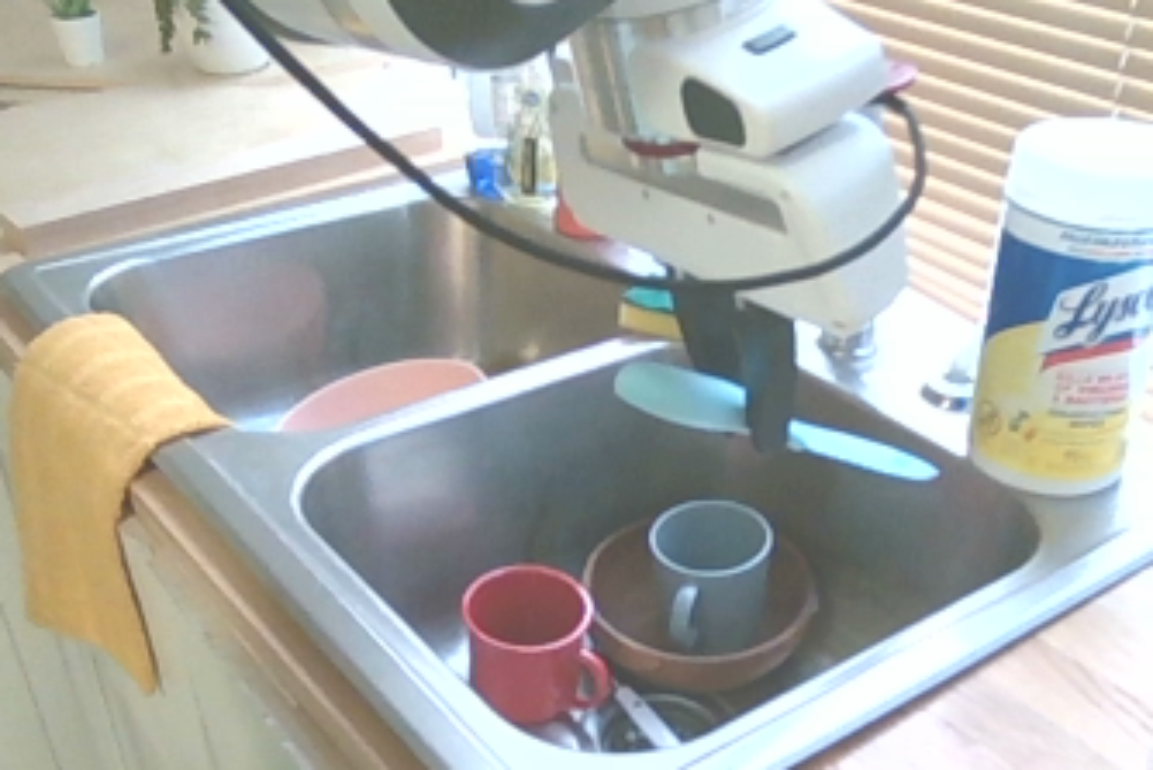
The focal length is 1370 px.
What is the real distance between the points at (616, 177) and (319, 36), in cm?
15.2
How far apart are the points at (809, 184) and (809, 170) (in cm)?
0.5
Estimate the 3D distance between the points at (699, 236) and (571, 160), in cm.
9.1
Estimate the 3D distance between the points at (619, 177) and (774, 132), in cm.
14.0
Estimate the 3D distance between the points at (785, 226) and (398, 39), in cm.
15.7
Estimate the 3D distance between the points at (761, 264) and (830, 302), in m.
0.04
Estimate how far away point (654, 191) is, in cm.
57.9
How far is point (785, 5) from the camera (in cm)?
49.8
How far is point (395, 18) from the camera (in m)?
0.43
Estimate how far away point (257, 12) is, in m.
0.49
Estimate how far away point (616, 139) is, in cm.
58.6
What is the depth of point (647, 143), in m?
0.54
